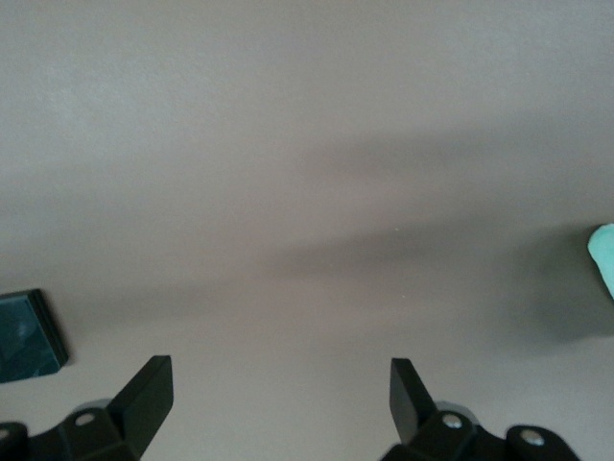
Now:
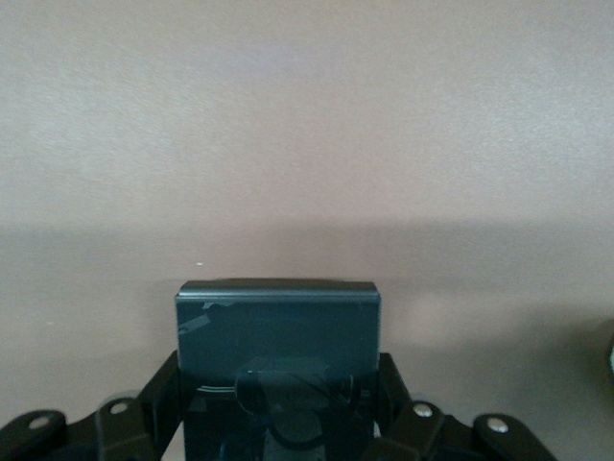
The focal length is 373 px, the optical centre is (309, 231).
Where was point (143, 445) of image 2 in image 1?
on the gripper
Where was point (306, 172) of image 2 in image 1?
[444, 179]
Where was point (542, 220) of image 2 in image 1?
[556, 184]
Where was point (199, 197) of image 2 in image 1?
[396, 198]
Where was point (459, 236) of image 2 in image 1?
[516, 198]
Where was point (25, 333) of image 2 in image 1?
[319, 271]
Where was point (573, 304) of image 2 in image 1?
[572, 221]
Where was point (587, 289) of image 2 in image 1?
[579, 213]
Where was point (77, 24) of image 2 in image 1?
[335, 128]
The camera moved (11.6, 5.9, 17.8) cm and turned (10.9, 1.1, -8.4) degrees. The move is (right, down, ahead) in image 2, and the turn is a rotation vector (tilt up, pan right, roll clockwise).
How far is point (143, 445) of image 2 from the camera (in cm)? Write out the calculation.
Match in image 1: it moves with the camera, so can't triangulate
Estimated depth ≈ 8.9 cm
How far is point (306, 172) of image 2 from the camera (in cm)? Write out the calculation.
Match in image 1: (444, 179)
Lens distortion: small
With the camera's turn undone = (444, 179) rotated by (-10.9, -1.1, 8.4) degrees = (436, 270)
Shift in x = 436 - 306 = 130 px
Pixels from centre = 436 - 309 = 127 px
Depth = (focal length · move right - pixels from centre · move ahead) / shift = (373 · 11.6 - 127 · 17.8) / 130 = (4326.8 - 2260.6) / 130 = 2066.2 / 130 = 15.9 cm
